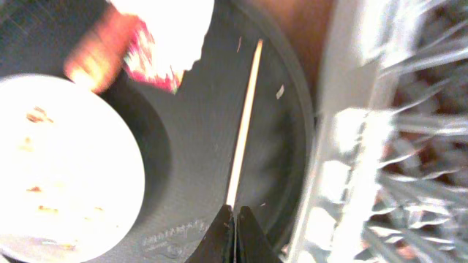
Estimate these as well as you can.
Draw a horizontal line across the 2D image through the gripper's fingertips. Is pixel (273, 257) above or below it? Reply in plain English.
Pixel (273, 257) appears below the gripper's fingertips in the 2D image.
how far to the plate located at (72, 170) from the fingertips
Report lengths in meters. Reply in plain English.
Estimated at 0.216m.
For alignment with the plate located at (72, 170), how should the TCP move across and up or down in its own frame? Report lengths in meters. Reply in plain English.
The gripper should go 0.163m to the left and 0.064m down.
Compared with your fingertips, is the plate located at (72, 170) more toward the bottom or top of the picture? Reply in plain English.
The plate located at (72, 170) is closer to the top edge than the fingertips.
